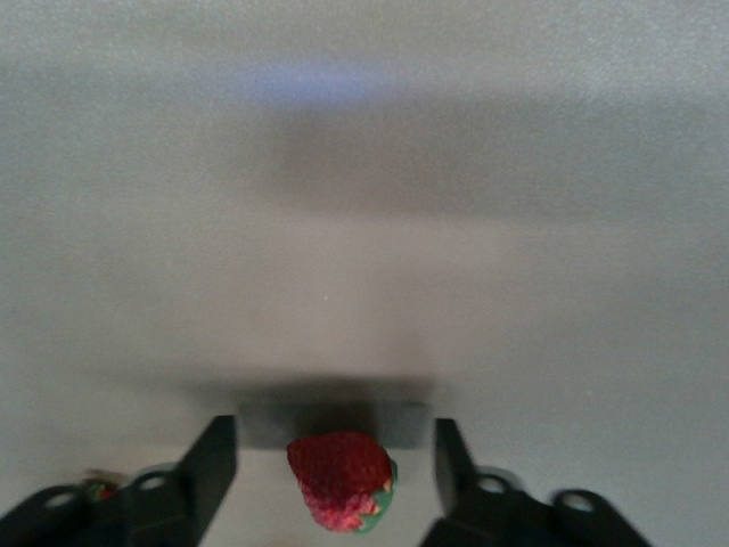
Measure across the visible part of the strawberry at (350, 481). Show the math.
True size ≈ 3.2 cm
Edges: (302, 490), (396, 473)
Size in the image = √((396 − 302)² + (490 − 473)²) = 96 px
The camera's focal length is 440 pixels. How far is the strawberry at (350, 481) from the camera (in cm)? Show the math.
Depth = focal length × true size / size in the image = 440 × 3.2 / 96 = 14.7 cm
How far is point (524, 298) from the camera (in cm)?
13.8
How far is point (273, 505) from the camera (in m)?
0.173
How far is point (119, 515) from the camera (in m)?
0.104
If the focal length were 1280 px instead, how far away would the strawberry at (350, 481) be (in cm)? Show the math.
Depth = focal length × true size / size in the image = 1280 × 3.2 / 96 = 42.7 cm
